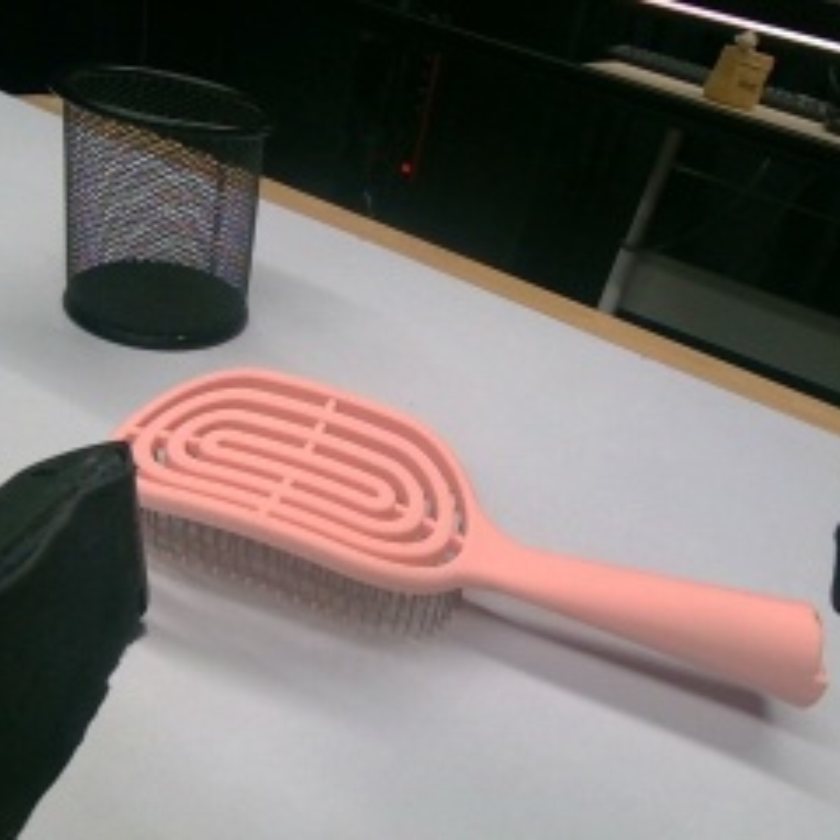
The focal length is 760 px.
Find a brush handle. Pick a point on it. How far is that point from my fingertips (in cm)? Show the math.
Where the fingertips would meet: at (485, 463), depth ~ 11.2 cm
Brush handle: at (743, 635), depth ~ 21.3 cm
Ahead = object depth - fingertip depth = 21.3 - 11.2 = 10.1 cm
Right of the fingertips ~ 8.1 cm
Down from the fingertips ~ 5.4 cm
Straight-line distance = sqrt(ahead**2 + right**2 + down**2) = sqrt(10.1**2 + 8.1**2 + 5.4**2) = 14.0 cm
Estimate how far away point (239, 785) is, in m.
0.177
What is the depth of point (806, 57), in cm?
140.6
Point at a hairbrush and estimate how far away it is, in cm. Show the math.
Position in the image: (306, 495)
Edge pixels: (122, 431), (821, 659)
Size in pixels = sqrt((821 - 122)**2 + (659 - 431)**2) = 735 px
True size ~ 21.2 cm
Depth = focal length * true size / size in pixels = 760 * 21.2 / 735 = 21.9 cm
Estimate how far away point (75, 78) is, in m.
0.307
